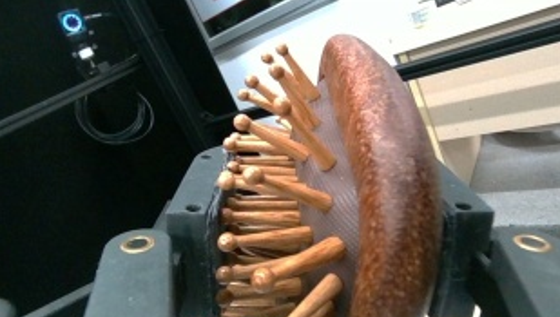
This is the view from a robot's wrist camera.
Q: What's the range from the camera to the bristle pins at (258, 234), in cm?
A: 9 centimetres.
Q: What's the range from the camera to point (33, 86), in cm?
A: 122 centimetres.
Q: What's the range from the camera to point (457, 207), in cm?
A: 8 centimetres.
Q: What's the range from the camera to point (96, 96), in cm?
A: 137 centimetres.
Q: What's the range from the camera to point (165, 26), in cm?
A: 139 centimetres.
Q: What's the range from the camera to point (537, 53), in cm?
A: 111 centimetres.
